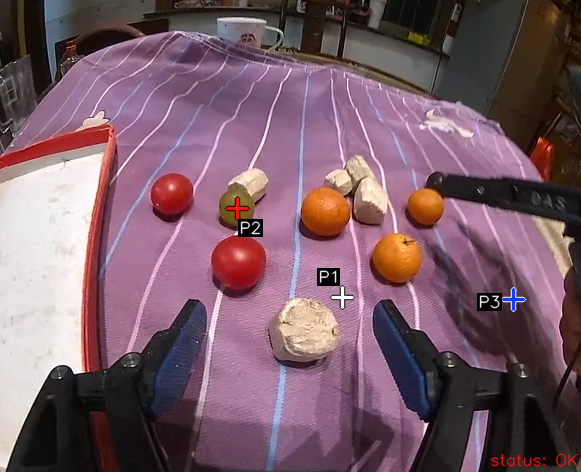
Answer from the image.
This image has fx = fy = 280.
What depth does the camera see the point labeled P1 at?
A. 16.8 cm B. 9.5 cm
A
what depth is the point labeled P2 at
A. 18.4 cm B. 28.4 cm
A
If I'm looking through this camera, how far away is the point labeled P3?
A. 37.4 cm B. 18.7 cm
B
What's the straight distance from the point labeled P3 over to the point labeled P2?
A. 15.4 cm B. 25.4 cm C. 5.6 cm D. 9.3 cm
B
